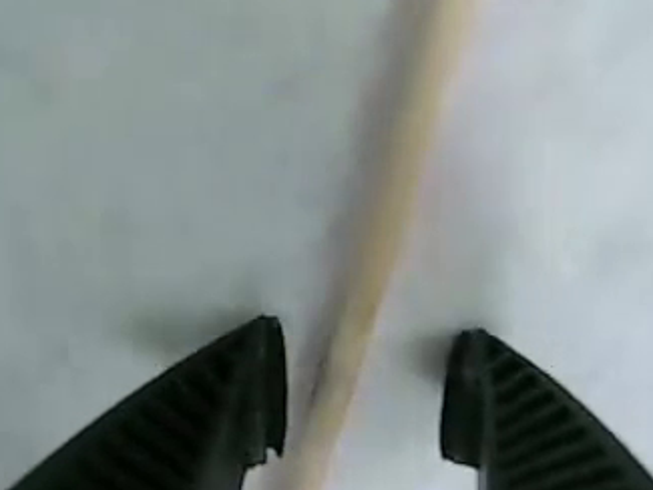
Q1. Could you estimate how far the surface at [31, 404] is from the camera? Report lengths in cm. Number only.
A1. 12.8

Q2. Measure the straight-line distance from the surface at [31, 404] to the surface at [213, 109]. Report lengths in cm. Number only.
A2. 5.0

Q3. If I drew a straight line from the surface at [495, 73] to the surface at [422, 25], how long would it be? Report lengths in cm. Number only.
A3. 1.1

